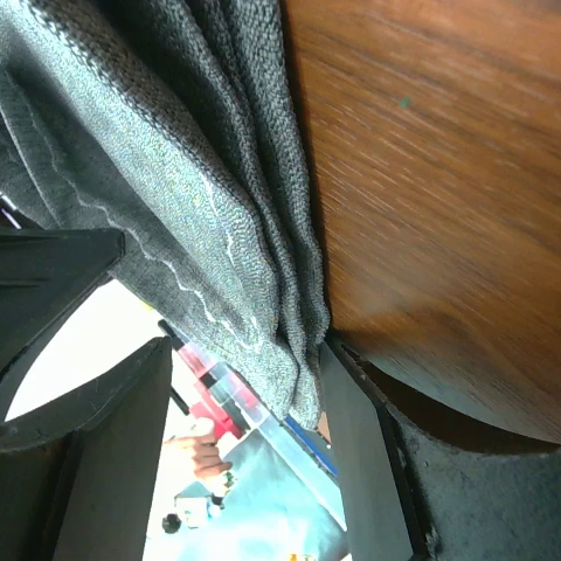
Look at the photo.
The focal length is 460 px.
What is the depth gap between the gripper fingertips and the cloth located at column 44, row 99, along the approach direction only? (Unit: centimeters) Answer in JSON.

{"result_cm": 6.3}

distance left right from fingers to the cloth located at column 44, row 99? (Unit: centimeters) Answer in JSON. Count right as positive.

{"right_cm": -6.7}

